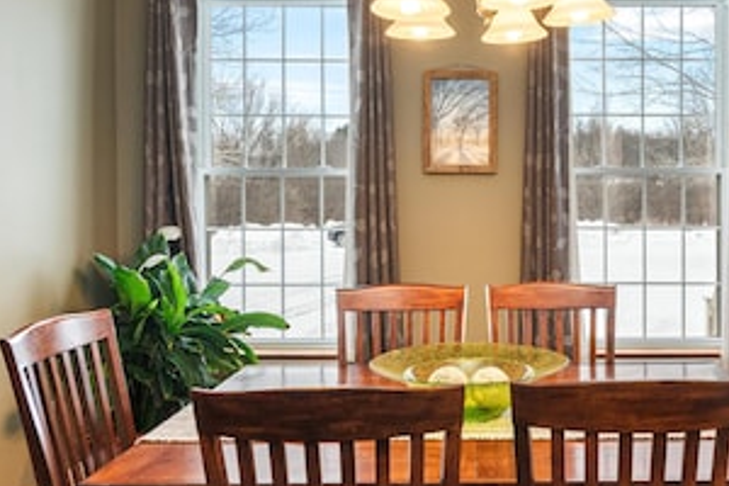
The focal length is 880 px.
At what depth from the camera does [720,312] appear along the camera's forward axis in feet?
14.0

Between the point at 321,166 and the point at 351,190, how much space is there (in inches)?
14.3

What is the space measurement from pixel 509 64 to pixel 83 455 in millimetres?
2712

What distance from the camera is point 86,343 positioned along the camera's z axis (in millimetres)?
2399

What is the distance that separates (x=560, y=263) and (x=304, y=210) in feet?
4.37

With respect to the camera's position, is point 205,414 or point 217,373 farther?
point 217,373

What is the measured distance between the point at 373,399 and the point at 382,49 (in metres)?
2.97

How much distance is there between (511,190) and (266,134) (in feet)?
4.21

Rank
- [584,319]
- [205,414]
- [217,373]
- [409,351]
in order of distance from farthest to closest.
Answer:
[217,373]
[584,319]
[409,351]
[205,414]

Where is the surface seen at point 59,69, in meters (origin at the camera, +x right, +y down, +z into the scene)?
(-1.30, -0.77, 4.09)

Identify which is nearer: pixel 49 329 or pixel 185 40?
pixel 49 329

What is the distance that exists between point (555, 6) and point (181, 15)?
264 cm

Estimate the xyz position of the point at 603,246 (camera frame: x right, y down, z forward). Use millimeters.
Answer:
(1213, 21, 4357)

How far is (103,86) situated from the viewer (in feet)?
14.7

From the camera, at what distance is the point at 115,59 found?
4.53 meters

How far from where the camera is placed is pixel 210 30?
4614mm

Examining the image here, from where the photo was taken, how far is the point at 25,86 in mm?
3826

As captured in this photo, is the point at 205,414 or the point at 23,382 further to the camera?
the point at 23,382

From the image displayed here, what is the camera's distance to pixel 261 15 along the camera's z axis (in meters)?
4.57

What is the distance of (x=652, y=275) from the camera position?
4339 mm

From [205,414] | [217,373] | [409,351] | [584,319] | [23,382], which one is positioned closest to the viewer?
[205,414]

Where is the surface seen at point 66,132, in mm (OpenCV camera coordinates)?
(-1291, -502, 4172)

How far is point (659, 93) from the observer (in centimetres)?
427
